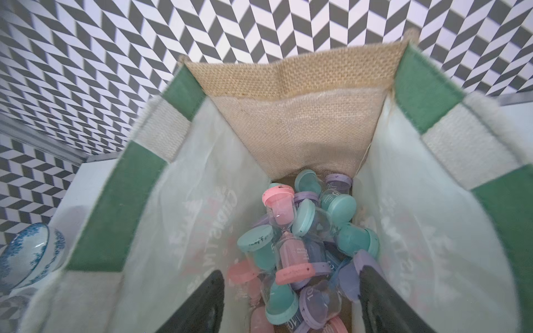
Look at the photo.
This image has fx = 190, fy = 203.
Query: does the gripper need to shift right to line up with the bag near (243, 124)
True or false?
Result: false
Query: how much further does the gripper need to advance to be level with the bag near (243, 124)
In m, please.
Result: 0.139 m
